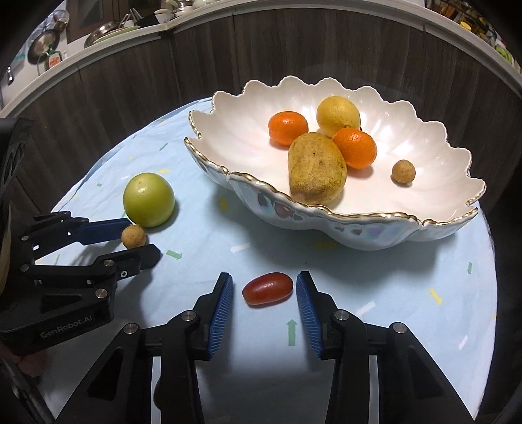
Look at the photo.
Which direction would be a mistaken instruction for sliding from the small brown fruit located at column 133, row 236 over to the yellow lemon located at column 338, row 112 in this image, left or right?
Left.

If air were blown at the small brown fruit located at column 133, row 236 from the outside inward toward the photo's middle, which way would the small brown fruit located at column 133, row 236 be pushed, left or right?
Right.

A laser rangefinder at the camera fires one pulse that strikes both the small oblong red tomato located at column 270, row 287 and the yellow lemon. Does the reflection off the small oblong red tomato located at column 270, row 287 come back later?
No.

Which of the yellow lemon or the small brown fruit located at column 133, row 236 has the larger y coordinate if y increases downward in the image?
The small brown fruit.

